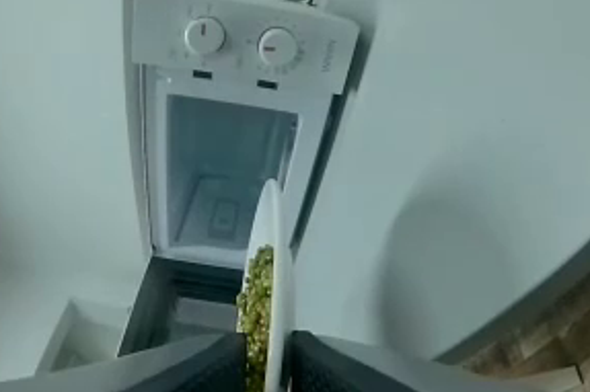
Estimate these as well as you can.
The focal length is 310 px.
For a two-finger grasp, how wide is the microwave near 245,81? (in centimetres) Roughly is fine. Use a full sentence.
The width across the microwave near 245,81 works out to 24 centimetres.
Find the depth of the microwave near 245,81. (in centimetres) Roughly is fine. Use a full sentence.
The microwave near 245,81 appears at a camera distance of 37 centimetres.
